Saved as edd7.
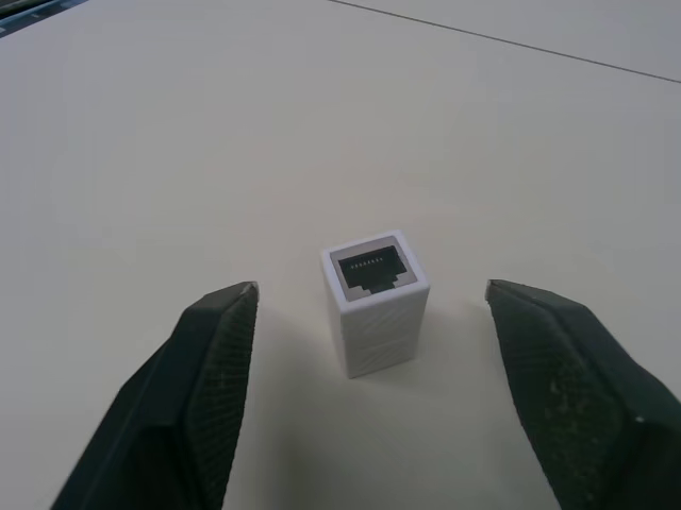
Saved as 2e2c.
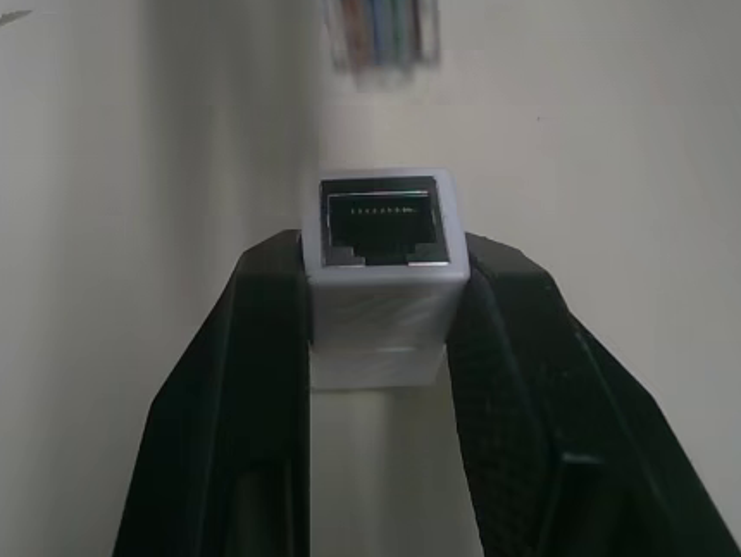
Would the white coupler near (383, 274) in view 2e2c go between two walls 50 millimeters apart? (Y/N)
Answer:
Y
